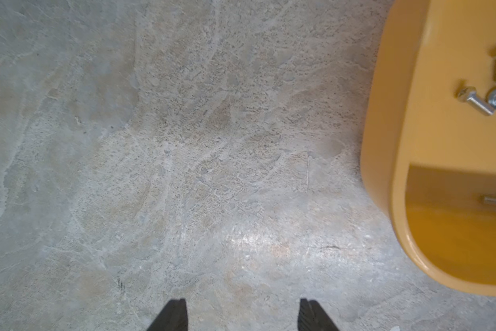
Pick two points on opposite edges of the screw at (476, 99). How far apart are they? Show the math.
Actual size ≈ 2.4 cm
Edge pixels: (460, 90), (494, 109)
Apparent size = √((494 - 460)² + (109 - 90)²) = 39 px
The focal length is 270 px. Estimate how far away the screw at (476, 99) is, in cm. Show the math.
Distance from the camera = focal length · actual size / apparent size = 270 · 2.4 / 39 = 16.6 cm
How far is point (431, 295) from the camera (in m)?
0.193
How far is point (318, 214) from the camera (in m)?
0.183
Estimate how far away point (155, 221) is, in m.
0.185
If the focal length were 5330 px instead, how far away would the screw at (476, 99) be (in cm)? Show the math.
Distance from the camera = focal length · actual size / apparent size = 5330 · 2.4 / 39 = 328.0 cm
